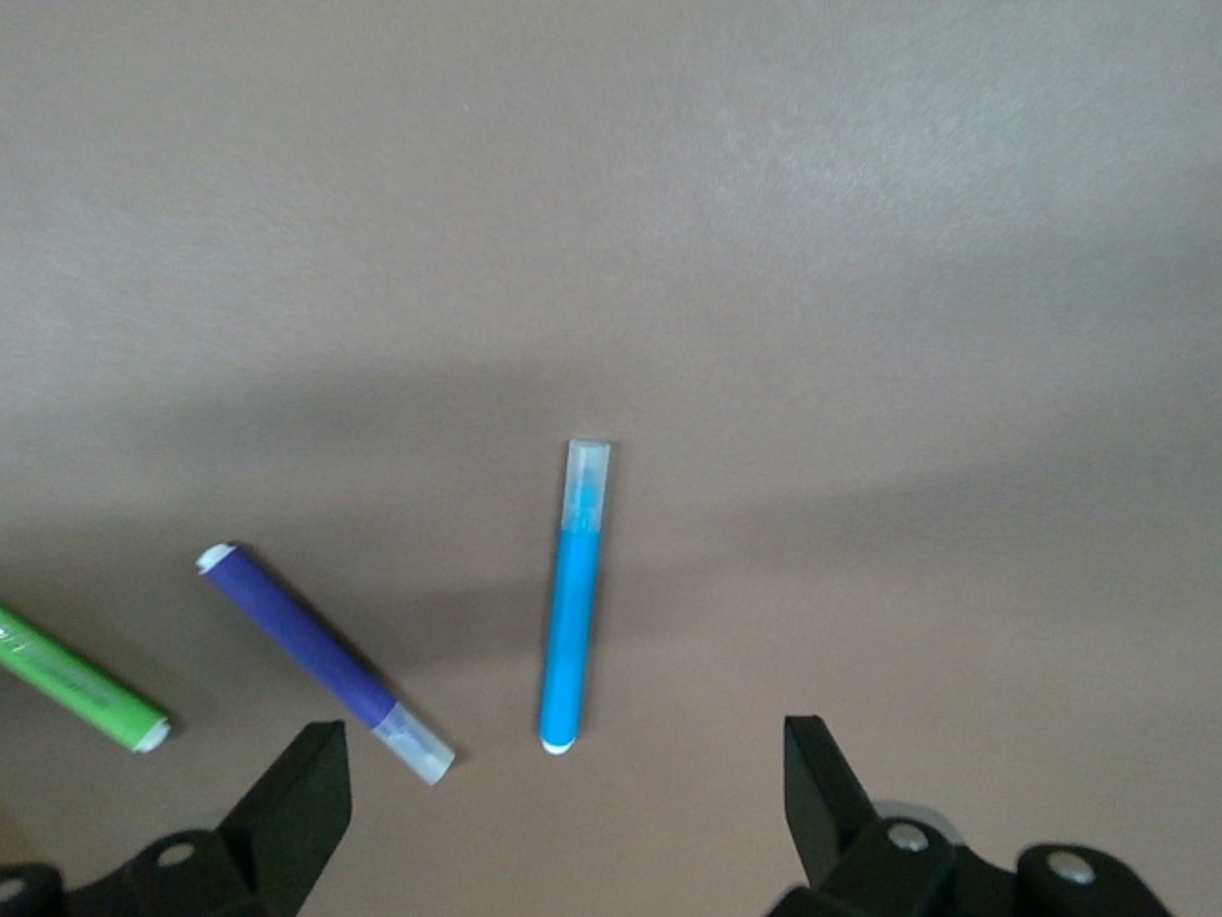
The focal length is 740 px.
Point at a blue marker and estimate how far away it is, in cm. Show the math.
Location: (577, 598)
Opposite edges: (556, 754), (591, 442)
Size in the image = √((591 − 556)² + (754 − 442)²) = 314 px
Physical size ≈ 13.2 cm
Depth = focal length × physical size ÷ size in the image = 740 × 13.2 ÷ 314 = 31.1 cm
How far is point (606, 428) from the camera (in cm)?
28.7
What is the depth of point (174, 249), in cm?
26.9
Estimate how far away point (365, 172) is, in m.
0.264
